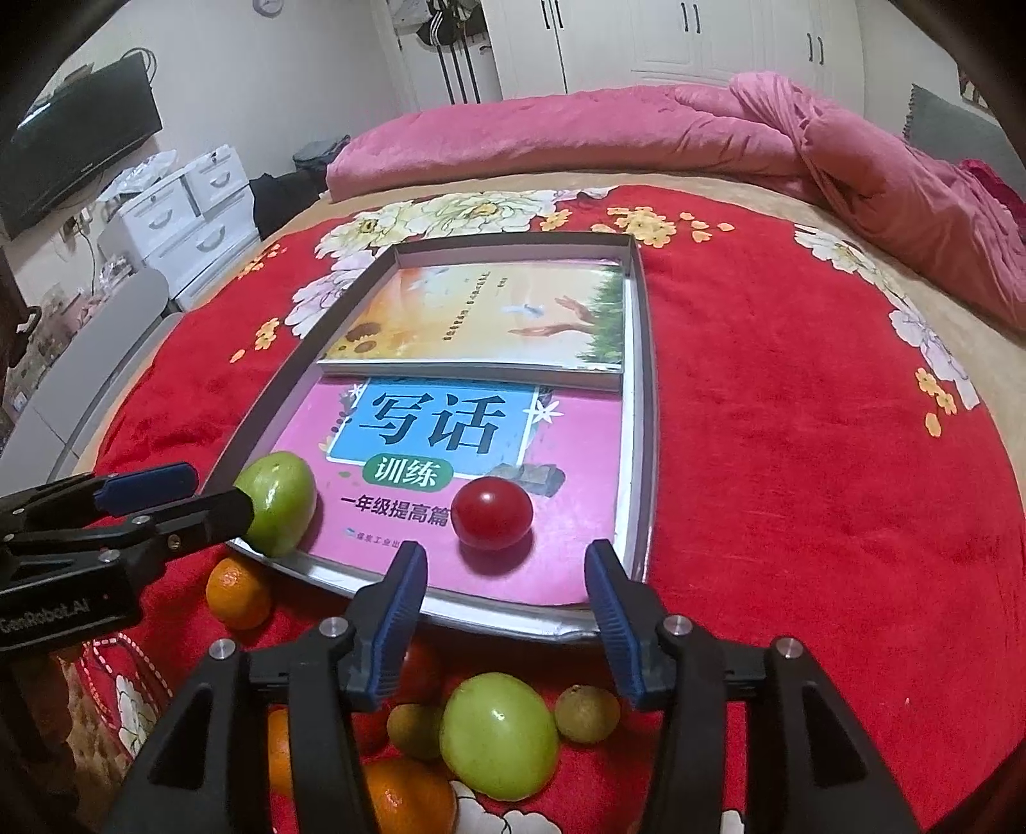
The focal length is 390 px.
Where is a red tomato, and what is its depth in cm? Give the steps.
Location: (493, 510)
Opposite edges: (451, 513), (533, 513)
Apparent span = 533 - 451 = 82 px
Actual span ≈ 3.2 cm
Distance from the camera = focal length × actual span / apparent span = 390 × 3.2 / 82 = 15.2 cm
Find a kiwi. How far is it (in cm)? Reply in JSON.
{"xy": [585, 713], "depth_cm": 11.2}
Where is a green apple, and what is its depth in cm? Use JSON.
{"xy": [500, 740], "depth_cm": 10.1}
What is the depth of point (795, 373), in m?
0.193
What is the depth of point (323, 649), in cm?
6.7
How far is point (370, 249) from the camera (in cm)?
38.5
